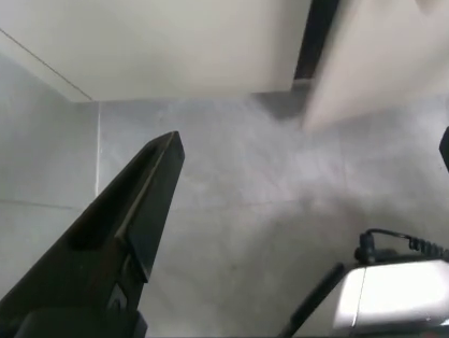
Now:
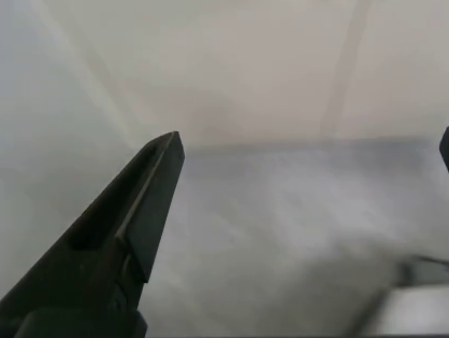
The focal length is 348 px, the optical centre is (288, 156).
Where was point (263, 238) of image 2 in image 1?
[225, 194]
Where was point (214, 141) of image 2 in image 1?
[162, 96]
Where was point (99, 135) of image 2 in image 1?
[13, 101]
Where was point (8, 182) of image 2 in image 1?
out of view
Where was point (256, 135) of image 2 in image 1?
[210, 89]
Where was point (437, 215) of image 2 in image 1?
[410, 171]
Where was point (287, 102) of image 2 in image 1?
[240, 58]
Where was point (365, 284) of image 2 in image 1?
[329, 241]
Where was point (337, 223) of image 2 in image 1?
[304, 178]
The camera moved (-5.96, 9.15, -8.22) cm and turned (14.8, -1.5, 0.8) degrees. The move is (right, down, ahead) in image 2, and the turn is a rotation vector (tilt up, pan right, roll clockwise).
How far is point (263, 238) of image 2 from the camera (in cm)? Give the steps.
In image 1: (225, 194)
Lens distortion: small
Without the rotation = (225, 194) rotated by (-14.8, 1.5, -0.8) degrees = (232, 290)
Parallax in y = 290 - 238 = 52 px
Pixels from centre = 290 - 156 = 134 px
Depth = (focal length * move down - pixels from centre * move ahead) / parallax = (348 * 9.15 - 134 * (-8.22)) / 52 = (3184.2 - (-1101.48)) / 52 = 4285.68 / 52 = 82.4 cm
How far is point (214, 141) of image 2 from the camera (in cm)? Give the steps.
In image 1: (162, 96)
Lens distortion: small
Without the rotation = (162, 96) rotated by (-14.8, 1.5, -0.8) degrees = (173, 188)
Parallax in y = 188 - 141 = 47 px
Pixels from centre = 188 - 156 = 32 px
Depth = (focal length * move down - pixels from centre * move ahead) / parallax = (348 * 9.15 - 32 * (-8.22)) / 47 = (3184.2 - (-263.04)) / 47 = 3447.24 / 47 = 73.3 cm
